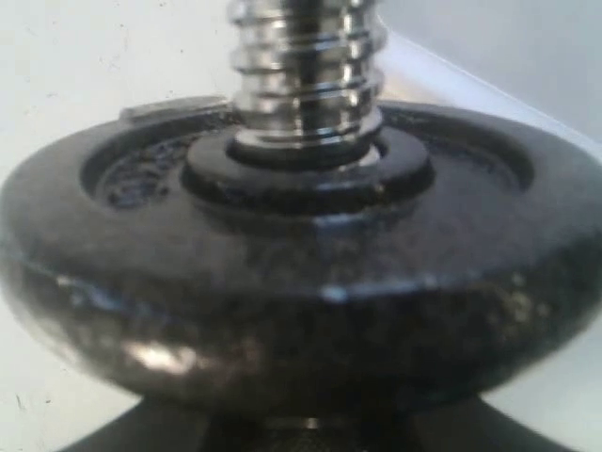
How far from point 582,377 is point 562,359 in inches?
0.45

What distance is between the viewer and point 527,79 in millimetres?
164

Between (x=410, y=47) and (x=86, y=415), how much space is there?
17.2 cm

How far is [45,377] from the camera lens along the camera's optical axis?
0.536 ft

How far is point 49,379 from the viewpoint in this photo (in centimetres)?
16.4

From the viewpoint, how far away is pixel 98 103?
155 millimetres

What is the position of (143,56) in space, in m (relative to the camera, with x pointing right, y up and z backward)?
(-0.051, 0.049, -0.153)

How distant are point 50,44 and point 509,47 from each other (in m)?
0.154

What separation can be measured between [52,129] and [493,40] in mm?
152

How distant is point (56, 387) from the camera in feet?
0.538

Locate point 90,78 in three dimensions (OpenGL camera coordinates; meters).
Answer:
(-0.068, 0.042, -0.153)

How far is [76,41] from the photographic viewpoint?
15.2 centimetres

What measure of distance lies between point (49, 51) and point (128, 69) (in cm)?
2.5

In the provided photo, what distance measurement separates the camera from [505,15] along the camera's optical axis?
0.530ft

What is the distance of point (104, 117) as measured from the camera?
0.509 ft

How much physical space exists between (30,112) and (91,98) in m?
0.020

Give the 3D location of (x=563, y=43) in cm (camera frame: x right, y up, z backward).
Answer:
(9.3, 5.7, -16.4)

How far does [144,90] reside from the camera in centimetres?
15.4
